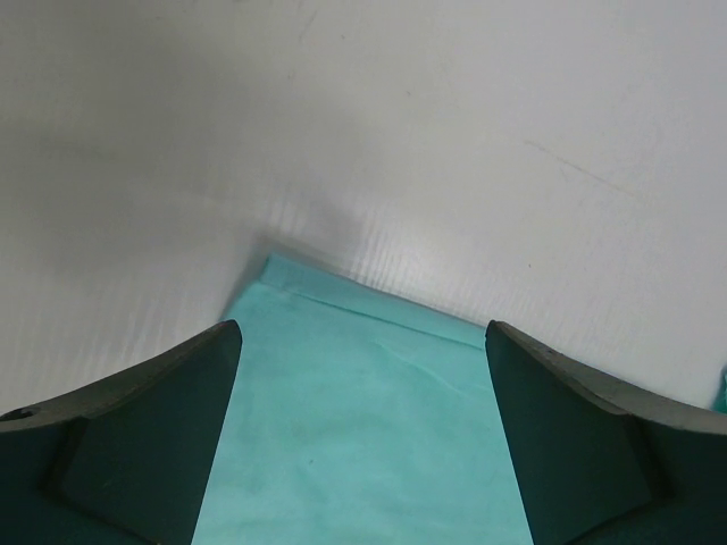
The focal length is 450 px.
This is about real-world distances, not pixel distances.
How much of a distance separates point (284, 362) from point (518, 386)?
0.391 feet

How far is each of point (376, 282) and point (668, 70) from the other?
0.19 metres

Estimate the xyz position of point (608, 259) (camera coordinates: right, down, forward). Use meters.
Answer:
(0.139, -0.012, 0.254)

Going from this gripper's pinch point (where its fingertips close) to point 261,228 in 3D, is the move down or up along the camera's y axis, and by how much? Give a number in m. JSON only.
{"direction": "up", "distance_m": 0.039}

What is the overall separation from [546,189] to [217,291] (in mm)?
169

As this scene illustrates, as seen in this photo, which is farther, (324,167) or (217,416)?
(324,167)

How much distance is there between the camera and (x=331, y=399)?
22.0 cm

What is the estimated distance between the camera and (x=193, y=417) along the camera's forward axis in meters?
0.11

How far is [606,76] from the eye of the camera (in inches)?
8.74

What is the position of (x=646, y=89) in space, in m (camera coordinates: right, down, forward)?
(0.148, -0.100, 0.232)

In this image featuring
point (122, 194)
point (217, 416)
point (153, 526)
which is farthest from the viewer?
point (122, 194)

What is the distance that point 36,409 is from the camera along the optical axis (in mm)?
78

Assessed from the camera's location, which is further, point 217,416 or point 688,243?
point 688,243

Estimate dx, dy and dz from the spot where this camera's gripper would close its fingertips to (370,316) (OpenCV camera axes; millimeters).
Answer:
(4, 0, 65)

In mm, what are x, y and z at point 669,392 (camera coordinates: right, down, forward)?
(209, 77, 303)

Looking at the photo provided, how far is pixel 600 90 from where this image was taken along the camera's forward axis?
223 millimetres

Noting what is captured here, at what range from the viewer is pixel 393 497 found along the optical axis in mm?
249

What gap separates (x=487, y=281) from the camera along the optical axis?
0.23 m

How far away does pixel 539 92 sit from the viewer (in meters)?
0.21

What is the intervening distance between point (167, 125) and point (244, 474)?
161mm

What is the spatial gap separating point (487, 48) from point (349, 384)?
0.17 metres

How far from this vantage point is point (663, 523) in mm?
64

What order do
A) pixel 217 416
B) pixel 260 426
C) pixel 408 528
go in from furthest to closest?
pixel 408 528, pixel 260 426, pixel 217 416

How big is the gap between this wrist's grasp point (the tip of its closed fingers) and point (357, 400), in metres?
0.09

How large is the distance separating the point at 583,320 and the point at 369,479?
152 millimetres

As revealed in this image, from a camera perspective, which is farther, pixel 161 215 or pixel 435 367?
pixel 435 367

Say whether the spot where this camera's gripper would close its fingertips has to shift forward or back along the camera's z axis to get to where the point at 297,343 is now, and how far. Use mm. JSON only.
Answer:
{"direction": "forward", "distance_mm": 57}
